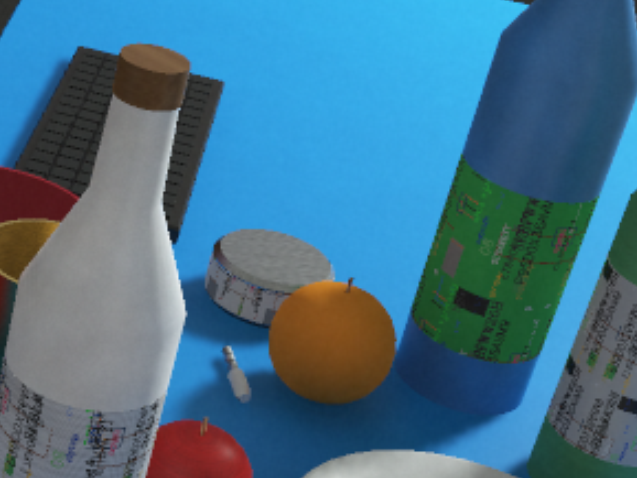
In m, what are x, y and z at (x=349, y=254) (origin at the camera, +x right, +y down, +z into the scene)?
(0.022, 0.011, 1.312)

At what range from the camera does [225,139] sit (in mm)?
1444

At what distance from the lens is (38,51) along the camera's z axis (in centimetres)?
151.5

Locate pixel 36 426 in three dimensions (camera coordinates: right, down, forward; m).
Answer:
(-0.124, 0.082, 0.768)

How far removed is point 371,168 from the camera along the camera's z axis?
4.806ft

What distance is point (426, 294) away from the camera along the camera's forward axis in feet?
3.747

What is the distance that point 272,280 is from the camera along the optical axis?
3.827 feet

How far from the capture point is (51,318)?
74.7 centimetres

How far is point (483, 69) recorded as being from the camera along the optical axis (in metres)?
1.747

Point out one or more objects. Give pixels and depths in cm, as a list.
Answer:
- can [261,272]: 117.4 cm

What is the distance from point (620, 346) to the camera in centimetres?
103.2

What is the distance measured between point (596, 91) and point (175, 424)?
12.60 inches
